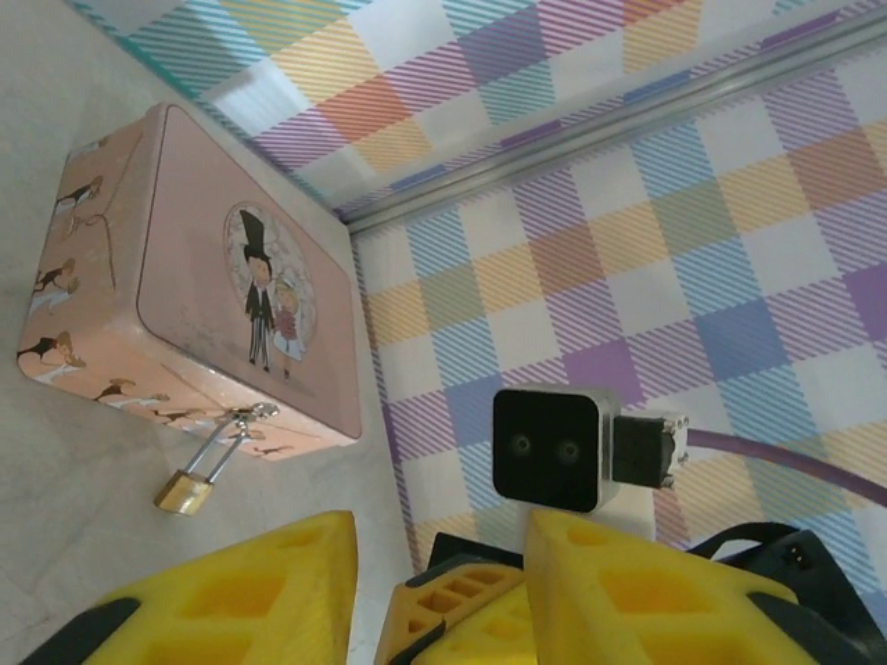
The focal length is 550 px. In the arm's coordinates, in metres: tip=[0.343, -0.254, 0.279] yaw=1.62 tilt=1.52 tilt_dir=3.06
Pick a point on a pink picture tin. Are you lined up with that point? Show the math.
Pink picture tin: at (208, 277)
Going straight down, the gripper lands: left of the image
Offset right in the image ≈ 0.018 m
Offset up in the image ≈ 0.241 m
Image right, in the arm's axes = (cos(yaw), sin(yaw)) = (cos(1.62), sin(1.62)) = (-0.049, 0.999)
Image up, in the arm's axes = (-sin(yaw), cos(yaw)) = (-0.999, -0.049)
Move = offset right × image right + offset up × image up = 0.018 × (-0.049, 0.999) + 0.241 × (-0.999, -0.049) = (-0.242, 0.006) m
Goal = tip + move = (0.343, -0.254) + (-0.242, 0.006) = (0.101, -0.248) m
Length of the move = √((-0.242)² + 0.006²) = 0.242 m
Lined up (within 0.02 m)? 0.242 ≥ 0.02, so no
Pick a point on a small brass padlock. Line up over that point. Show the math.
Small brass padlock: at (187, 488)
Going straight down, the gripper lands: left of the image
Offset right in the image ≈ 0.123 m
Offset up in the image ≈ 0.181 m
Image right, in the arm's axes = (cos(yaw), sin(yaw)) = (cos(1.62), sin(1.62)) = (-0.049, 0.999)
Image up, in the arm's axes = (-sin(yaw), cos(yaw)) = (-0.999, -0.049)
Move = offset right × image right + offset up × image up = 0.123 × (-0.049, 0.999) + 0.181 × (-0.999, -0.049) = (-0.187, 0.114) m
Goal = tip + move = (0.343, -0.254) + (-0.187, 0.114) = (0.156, -0.140) m
Length of the move = √((-0.187)² + 0.114²) = 0.219 m
Already lined up (within 0.02 m)? 0.219 ≥ 0.02, so no
